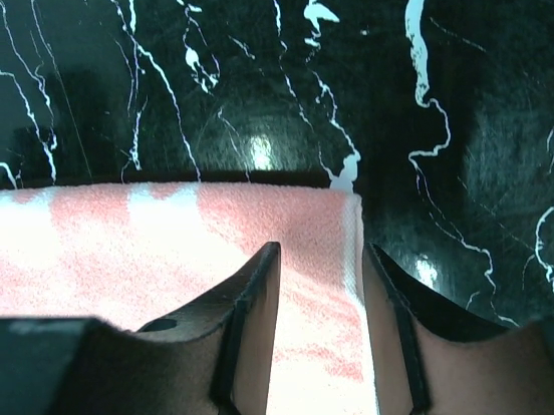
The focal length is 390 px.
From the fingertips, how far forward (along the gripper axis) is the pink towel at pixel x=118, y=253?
0.022m forward.
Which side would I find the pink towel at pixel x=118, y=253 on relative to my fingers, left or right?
Left, that's it.
